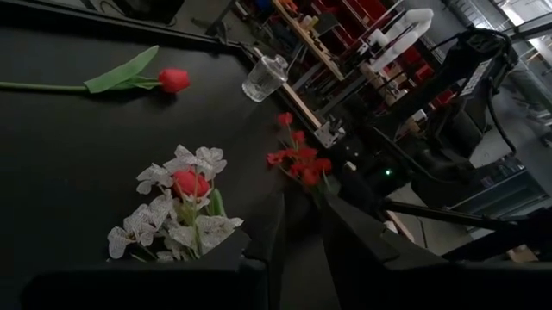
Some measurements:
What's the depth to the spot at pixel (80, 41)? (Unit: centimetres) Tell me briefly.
The spot at pixel (80, 41) appears at a camera distance of 33.7 centimetres.
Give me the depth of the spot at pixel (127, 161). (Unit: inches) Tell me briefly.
The spot at pixel (127, 161) appears at a camera distance of 11.0 inches.
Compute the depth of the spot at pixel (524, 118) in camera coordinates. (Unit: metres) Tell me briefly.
The spot at pixel (524, 118) has a depth from the camera of 4.280 metres.
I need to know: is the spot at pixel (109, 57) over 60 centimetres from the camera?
no
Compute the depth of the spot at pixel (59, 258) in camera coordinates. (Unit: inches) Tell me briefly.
The camera is separated from the spot at pixel (59, 258) by 7.6 inches.
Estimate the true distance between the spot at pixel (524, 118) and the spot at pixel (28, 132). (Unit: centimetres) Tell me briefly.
From the spot at pixel (524, 118) to the spot at pixel (28, 132) it is 575.1 centimetres.
